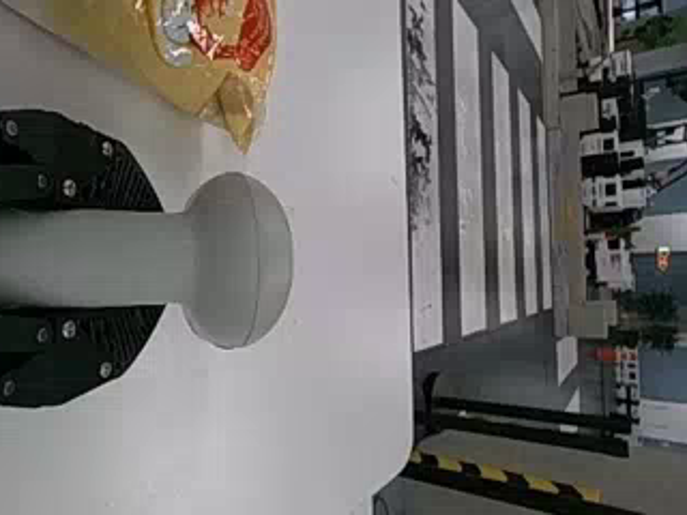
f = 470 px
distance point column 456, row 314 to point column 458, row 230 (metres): 0.5
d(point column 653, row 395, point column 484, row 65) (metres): 12.1
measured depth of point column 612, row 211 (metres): 8.9
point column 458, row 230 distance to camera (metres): 3.0
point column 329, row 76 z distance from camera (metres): 0.4
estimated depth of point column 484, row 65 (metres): 3.7
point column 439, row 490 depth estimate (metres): 2.1
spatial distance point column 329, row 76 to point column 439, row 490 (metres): 2.2
